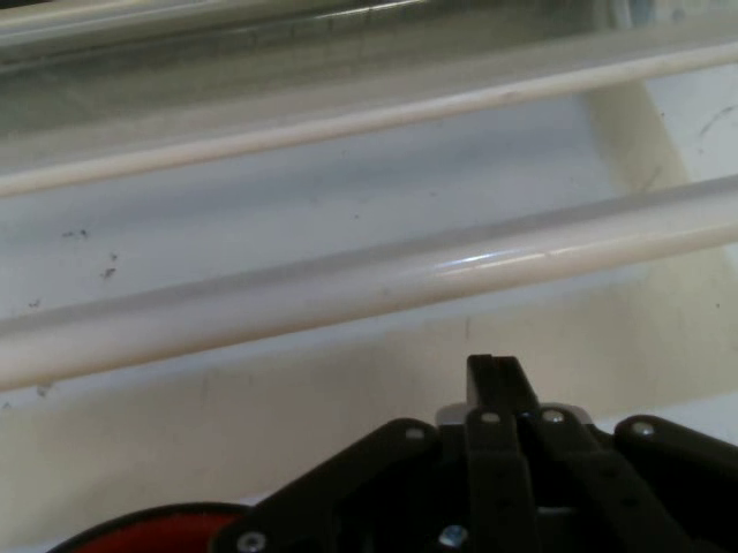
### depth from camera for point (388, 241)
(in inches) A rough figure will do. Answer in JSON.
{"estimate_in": 13}

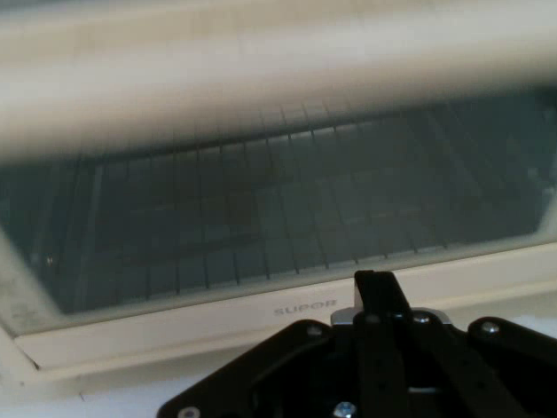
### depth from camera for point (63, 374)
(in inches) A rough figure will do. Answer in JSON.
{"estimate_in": 15}

